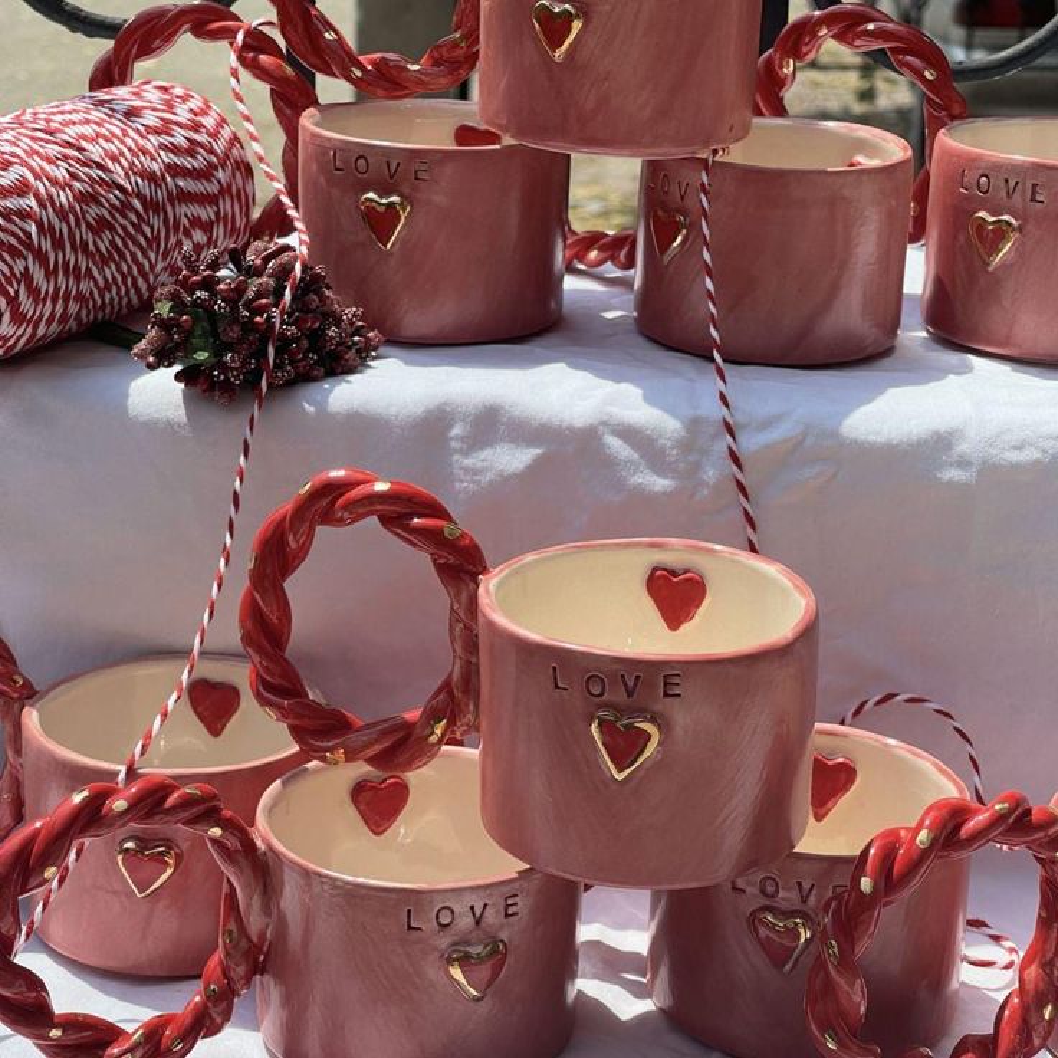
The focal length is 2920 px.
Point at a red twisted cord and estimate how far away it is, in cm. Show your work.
Location: (276, 618)
Edges: (342, 472), (380, 768)
Size in pixels = √((380 − 342)² + (768 − 472)²) = 298 px
Actual size ≈ 8.0 cm
Distance = focal length × actual size / size in pixels = 2920 × 8.0 / 298 = 78.4 cm
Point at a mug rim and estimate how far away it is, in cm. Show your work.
Location: (644, 654)
Edges: (477, 594), (817, 608)
Size in pixels = √((817 − 477)² + (608 − 594)²) = 340 px
Actual size ≈ 8.7 cm
Distance = focal length × actual size / size in pixels = 2920 × 8.7 / 340 = 74.7 cm
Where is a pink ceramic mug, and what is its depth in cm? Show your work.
Location: (581, 687)
Edges: (249, 575), (810, 769)
Size in pixels = √((810 − 249)² + (769 − 575)²) = 594 px
Actual size ≈ 15.1 cm
Distance = focal length × actual size / size in pixels = 2920 × 15.1 / 594 = 74.2 cm
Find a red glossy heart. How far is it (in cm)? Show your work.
Location: (830, 784)
Edges: (818, 821), (838, 756)
Size in pixels = √((838 − 818)² + (821 − 756)²) = 68 px
Actual size ≈ 1.9 cm
Distance = focal length × actual size / size in pixels = 2920 × 1.9 / 68 = 81.6 cm
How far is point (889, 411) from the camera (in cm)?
85.6
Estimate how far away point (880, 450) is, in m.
0.849
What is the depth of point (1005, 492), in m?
0.848
